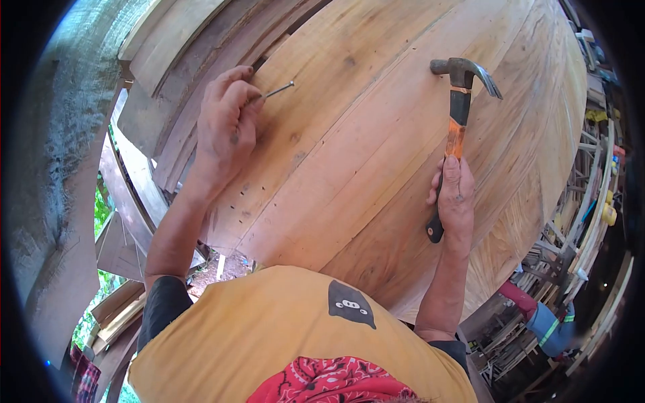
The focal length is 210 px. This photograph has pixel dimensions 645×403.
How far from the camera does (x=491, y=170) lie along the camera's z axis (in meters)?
0.340

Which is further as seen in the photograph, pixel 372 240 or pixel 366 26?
pixel 372 240

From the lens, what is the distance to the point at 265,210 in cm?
32.6

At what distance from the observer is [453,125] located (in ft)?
0.817

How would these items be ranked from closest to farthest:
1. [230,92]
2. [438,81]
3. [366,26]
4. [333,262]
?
[230,92] → [366,26] → [438,81] → [333,262]

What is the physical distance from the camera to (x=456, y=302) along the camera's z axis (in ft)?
0.936

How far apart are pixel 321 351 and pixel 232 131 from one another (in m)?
0.250

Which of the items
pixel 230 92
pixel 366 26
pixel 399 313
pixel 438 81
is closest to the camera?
pixel 230 92

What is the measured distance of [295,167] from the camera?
303mm

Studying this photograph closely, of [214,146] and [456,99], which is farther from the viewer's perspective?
[456,99]

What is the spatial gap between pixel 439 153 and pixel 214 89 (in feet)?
1.174

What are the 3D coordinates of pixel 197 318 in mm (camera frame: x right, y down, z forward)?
(-138, 128, 168)

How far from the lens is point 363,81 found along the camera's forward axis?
0.261 meters

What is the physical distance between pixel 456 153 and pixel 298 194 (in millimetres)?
253

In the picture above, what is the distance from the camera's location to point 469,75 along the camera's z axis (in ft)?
0.626

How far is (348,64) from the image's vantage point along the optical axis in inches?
9.80

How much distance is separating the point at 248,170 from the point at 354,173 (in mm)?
163

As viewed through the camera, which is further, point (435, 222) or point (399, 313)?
point (399, 313)

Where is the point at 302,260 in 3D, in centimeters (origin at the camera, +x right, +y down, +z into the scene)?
(-4.0, 10.9, 37.4)

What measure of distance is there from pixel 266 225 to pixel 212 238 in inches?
4.41

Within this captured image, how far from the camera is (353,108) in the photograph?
276mm

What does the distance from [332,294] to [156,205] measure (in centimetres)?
76.9

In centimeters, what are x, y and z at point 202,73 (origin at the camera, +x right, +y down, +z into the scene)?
(-19.4, -20.5, 24.0)
